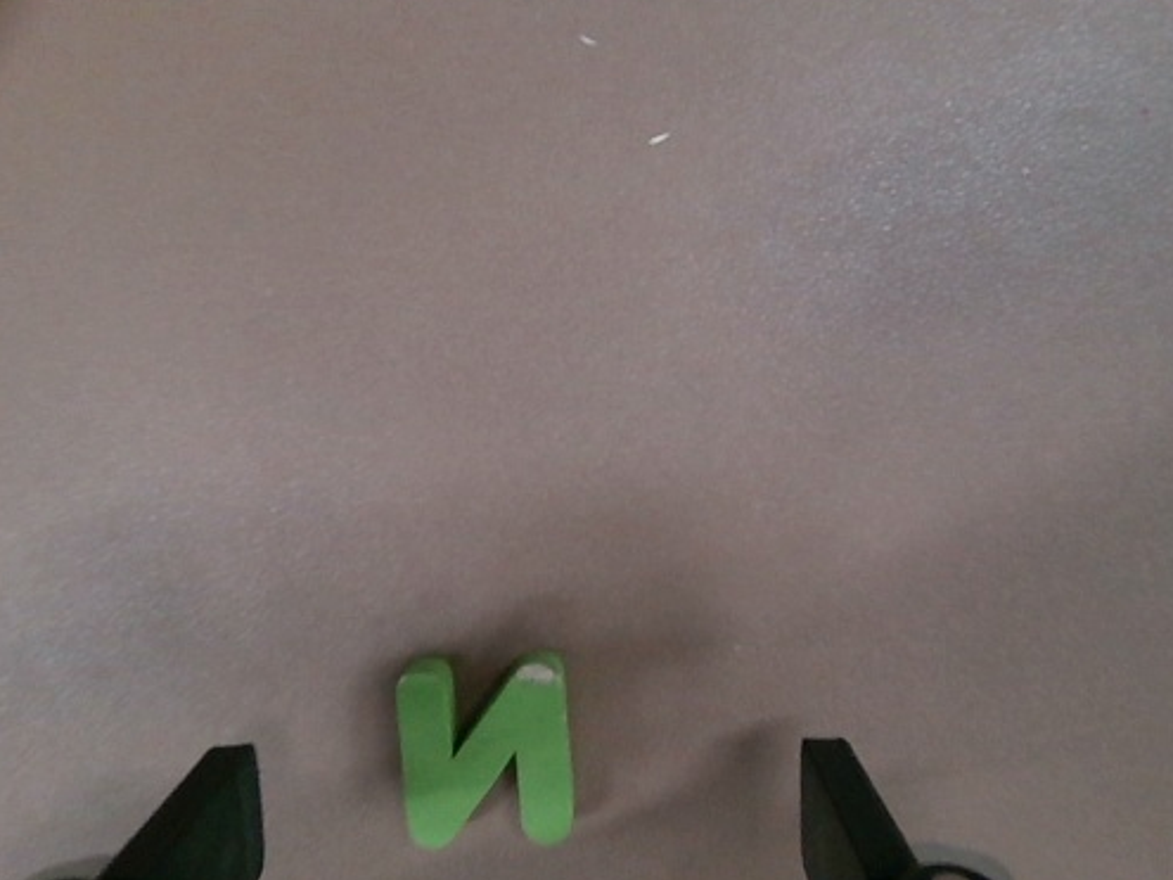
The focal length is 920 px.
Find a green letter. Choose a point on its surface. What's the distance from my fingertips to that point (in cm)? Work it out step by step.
Where the fingertips would meet: pixel (530, 757), depth ≈ 16.4 cm
Green letter: pixel (524, 727), depth ≈ 15.9 cm
Ahead = object depth - fingertip depth = 15.9 - 16.4 = -0.5 cm
Right of the fingertips ≈ -0.1 cm
Down from the fingertips ≈ -0.7 cm
Straight-line distance = √(ahead² + right² + down²) = √((-0.5)² + (-0.1)² + (-0.7)²) = 0.9 cm
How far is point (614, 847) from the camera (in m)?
0.166
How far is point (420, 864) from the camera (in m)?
0.169
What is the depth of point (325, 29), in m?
0.167
